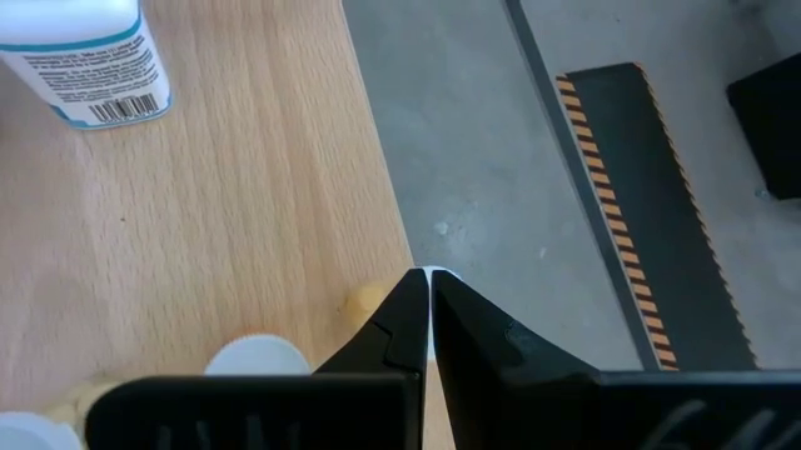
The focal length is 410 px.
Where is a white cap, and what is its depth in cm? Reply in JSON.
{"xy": [257, 355], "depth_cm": 9.8}
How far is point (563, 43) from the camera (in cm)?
159.1
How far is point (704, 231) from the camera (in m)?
1.639
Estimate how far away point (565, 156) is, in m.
1.476
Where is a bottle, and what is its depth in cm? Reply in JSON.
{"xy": [76, 43], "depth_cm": 10.4}
